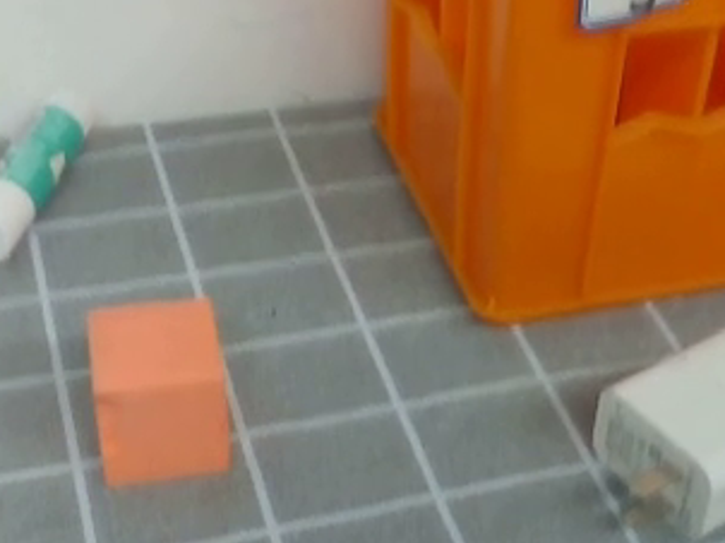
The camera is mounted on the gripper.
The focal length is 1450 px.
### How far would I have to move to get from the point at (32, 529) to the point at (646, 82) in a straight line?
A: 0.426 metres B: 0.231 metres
B

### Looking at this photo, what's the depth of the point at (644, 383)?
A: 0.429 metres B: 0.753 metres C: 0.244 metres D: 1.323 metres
A

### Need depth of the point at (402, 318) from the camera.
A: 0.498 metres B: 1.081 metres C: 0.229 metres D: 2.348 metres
A

